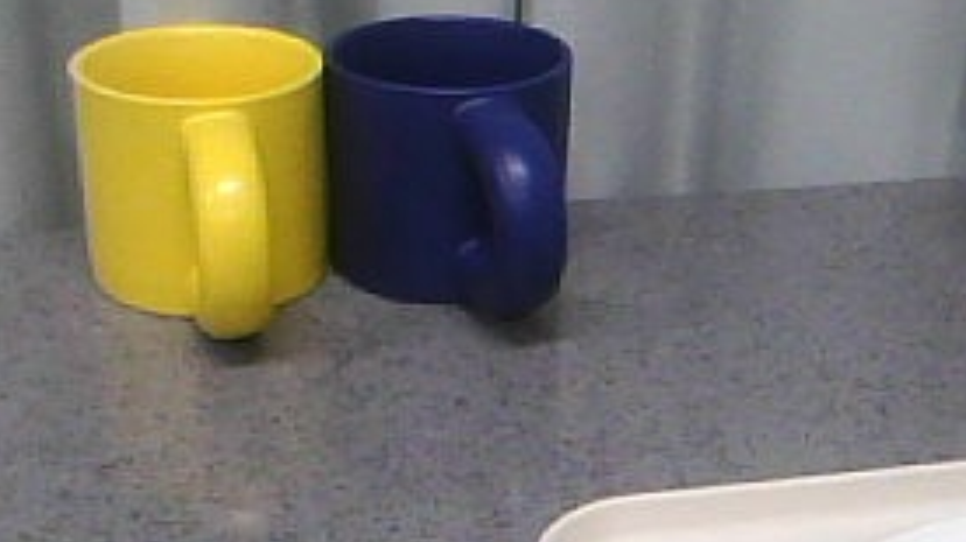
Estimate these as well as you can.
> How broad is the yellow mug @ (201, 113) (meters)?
0.083m.
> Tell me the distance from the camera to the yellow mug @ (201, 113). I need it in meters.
0.564m.
